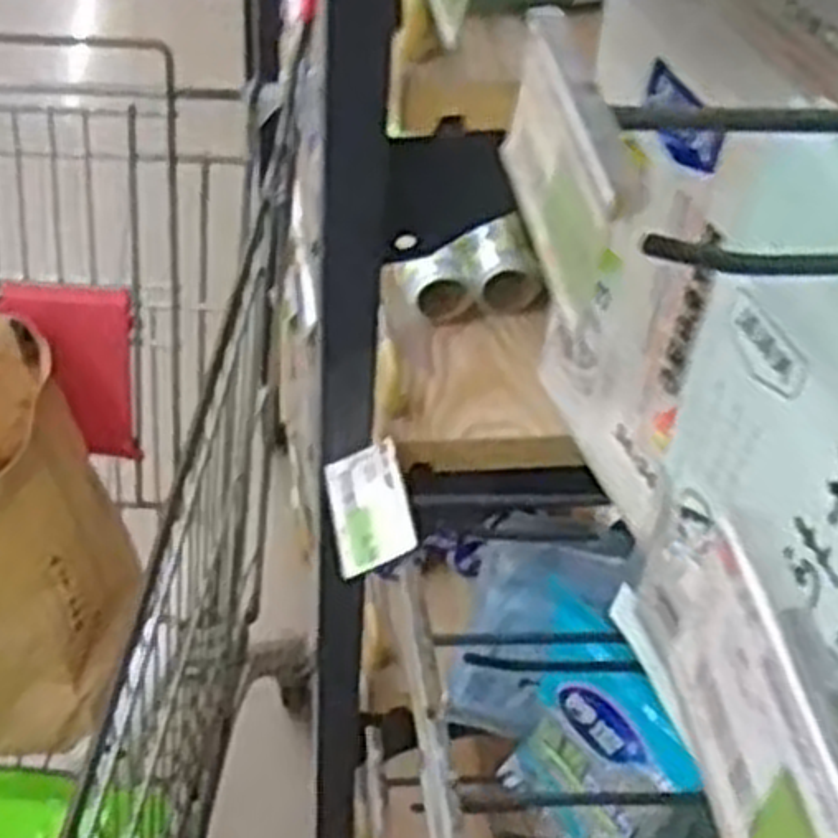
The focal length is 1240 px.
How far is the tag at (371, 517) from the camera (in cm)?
67.0
